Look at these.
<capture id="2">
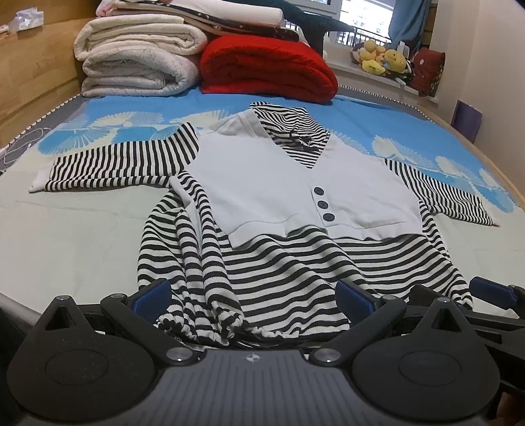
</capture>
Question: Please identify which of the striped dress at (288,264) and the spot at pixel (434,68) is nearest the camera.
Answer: The striped dress at (288,264).

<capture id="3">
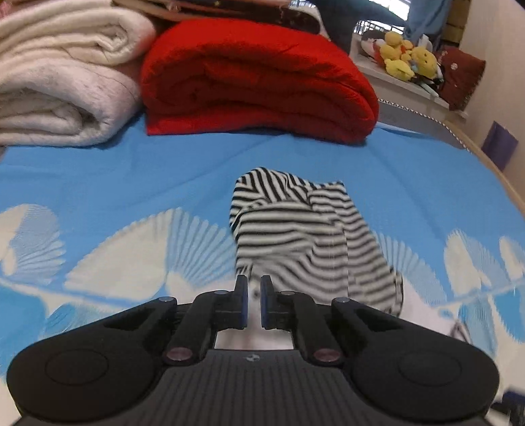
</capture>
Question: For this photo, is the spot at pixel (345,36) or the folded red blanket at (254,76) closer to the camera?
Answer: The folded red blanket at (254,76).

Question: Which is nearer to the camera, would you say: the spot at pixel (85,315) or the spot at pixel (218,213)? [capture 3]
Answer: The spot at pixel (85,315).

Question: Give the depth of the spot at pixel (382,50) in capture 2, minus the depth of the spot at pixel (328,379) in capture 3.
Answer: 1290 millimeters.

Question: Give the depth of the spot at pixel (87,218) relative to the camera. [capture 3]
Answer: 320 millimeters.

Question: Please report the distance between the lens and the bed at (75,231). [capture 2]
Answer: 328 millimeters.

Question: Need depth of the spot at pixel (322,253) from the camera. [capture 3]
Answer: 317 millimeters.

